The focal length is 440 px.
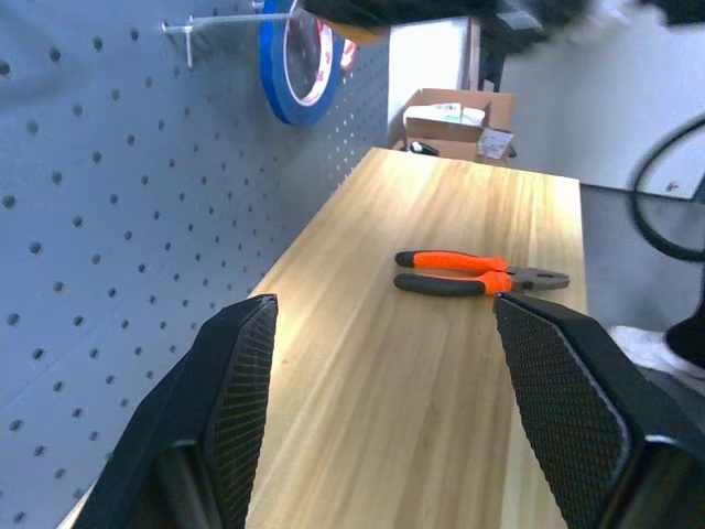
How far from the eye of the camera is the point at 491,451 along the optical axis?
27.5 centimetres

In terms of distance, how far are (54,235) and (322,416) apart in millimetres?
191

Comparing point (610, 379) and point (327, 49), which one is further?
point (327, 49)

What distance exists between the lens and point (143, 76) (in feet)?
0.77

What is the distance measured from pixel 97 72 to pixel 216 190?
0.12 meters

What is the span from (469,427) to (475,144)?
3.386 ft

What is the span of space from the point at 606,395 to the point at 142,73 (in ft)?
0.85

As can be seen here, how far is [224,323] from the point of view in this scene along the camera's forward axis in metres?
0.08

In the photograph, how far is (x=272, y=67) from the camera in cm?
30.3

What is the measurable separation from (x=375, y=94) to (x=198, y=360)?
0.58 metres

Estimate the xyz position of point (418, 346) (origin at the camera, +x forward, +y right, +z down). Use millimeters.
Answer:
(342, 51, 61)

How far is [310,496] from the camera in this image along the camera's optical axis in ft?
0.84

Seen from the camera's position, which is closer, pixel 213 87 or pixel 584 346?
pixel 584 346

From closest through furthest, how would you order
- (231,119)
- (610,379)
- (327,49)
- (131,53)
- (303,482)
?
(610,379) → (131,53) → (303,482) → (231,119) → (327,49)

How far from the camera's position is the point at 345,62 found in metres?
0.45

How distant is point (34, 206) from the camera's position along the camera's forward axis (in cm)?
19.7

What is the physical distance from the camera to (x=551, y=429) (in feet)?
0.25

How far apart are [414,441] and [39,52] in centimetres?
28.6

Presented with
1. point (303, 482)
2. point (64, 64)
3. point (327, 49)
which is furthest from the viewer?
point (327, 49)

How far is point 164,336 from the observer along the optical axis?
29.8 centimetres

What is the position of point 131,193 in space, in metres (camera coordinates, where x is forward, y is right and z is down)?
(0.246, -0.126, -0.043)

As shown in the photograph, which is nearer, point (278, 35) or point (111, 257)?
point (111, 257)

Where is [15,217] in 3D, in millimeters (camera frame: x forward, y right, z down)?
(191, -149, -23)
